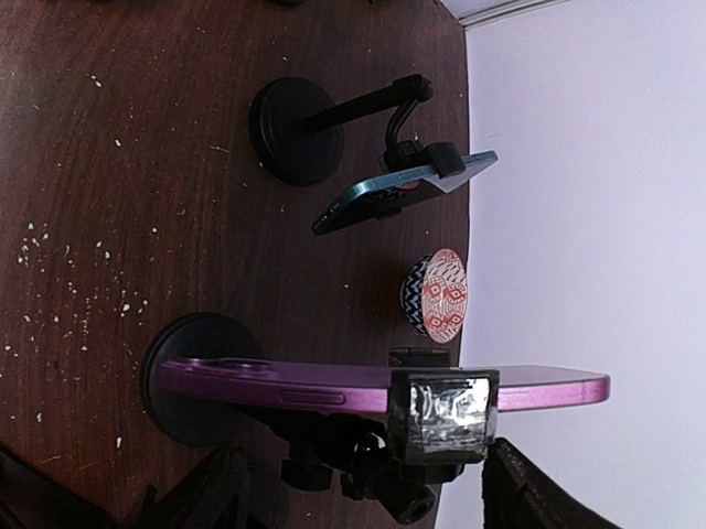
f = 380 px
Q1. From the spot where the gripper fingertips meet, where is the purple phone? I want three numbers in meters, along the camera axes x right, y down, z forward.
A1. -0.034, -0.022, 0.005

